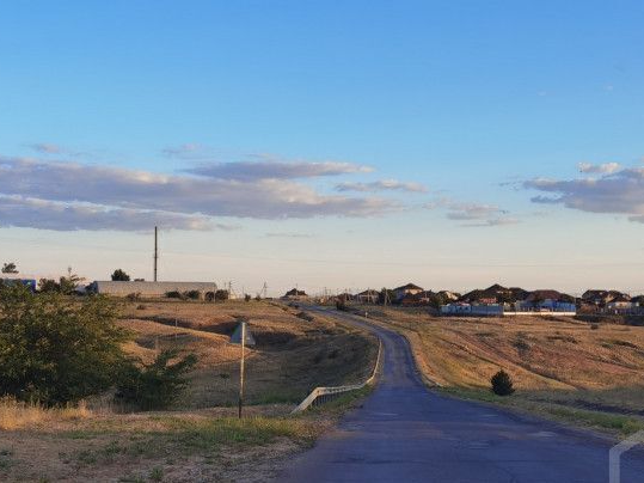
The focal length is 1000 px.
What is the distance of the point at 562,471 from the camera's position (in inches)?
550

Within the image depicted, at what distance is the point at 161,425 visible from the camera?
20.7 metres

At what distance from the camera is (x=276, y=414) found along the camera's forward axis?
2996cm

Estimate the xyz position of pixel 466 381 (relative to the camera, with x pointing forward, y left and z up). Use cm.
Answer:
(7068, -1024, -995)

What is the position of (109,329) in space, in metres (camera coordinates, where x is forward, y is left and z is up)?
(31.87, 6.81, -2.81)

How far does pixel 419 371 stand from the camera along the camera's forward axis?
218 ft

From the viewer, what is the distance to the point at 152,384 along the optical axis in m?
36.8

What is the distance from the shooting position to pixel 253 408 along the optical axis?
3564 centimetres

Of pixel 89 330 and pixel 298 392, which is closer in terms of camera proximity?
pixel 89 330

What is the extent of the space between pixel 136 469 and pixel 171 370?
24783mm

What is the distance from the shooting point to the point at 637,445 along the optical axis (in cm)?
1767

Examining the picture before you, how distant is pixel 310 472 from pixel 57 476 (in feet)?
11.7

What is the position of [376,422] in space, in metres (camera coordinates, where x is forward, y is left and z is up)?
(26.24, -1.44, -4.76)

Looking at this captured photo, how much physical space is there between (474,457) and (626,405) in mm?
18400

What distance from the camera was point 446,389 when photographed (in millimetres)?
52568

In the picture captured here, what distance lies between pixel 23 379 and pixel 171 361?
4989cm

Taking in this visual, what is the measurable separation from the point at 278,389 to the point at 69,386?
3389 cm

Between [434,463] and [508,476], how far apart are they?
6.23ft

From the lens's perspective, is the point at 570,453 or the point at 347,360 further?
the point at 347,360

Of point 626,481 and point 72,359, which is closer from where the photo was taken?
point 626,481

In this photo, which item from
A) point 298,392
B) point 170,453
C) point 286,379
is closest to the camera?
point 170,453

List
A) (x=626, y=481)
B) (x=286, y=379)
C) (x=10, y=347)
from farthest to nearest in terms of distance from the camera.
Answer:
1. (x=286, y=379)
2. (x=10, y=347)
3. (x=626, y=481)

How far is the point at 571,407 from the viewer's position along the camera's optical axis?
3314 cm
